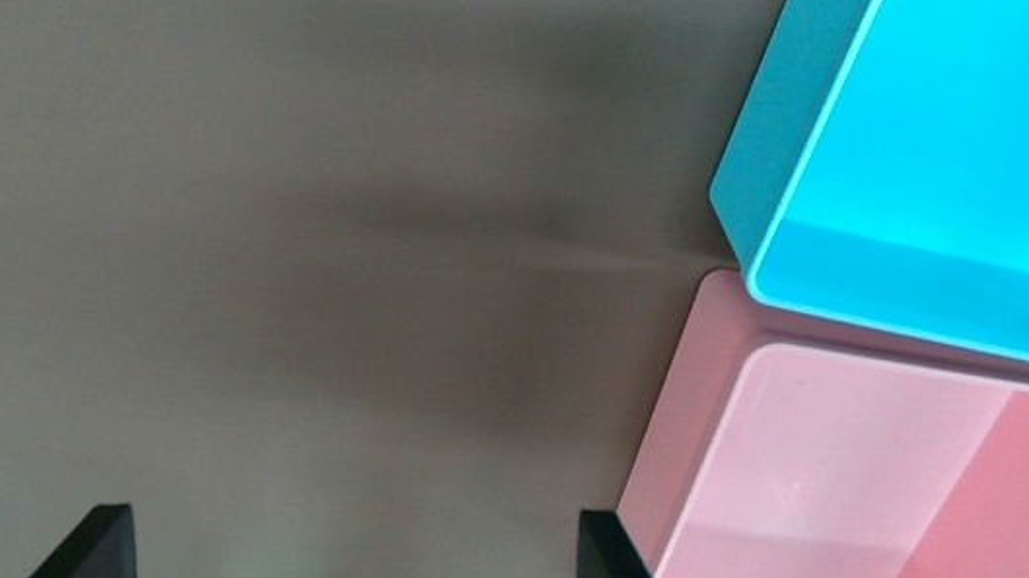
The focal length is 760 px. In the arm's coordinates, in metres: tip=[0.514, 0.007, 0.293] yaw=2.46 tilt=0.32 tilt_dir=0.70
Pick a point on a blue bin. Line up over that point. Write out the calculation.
Blue bin: at (872, 183)
Where the gripper would land: (420, 142)
Offset right in the image ≈ 0.257 m
Offset up in the image ≈ -0.022 m
Image right, in the arm's axes = (cos(yaw), sin(yaw)) = (cos(2.46), sin(2.46)) = (-0.777, 0.630)
Image up, in the arm's axes = (-sin(yaw), cos(yaw)) = (-0.630, -0.777)
Move = offset right × image right + offset up × image up = 0.257 × (-0.777, 0.630) + (-0.022) × (-0.630, -0.777) = (-0.186, 0.179) m
New position = tip + move = (0.514, 0.007) + (-0.186, 0.179) = (0.328, 0.186) m
Length of the move = √((-0.186)² + 0.179²) = 0.258 m
Lined up already (within 0.02 m)? 0.258 ≥ 0.02, so no
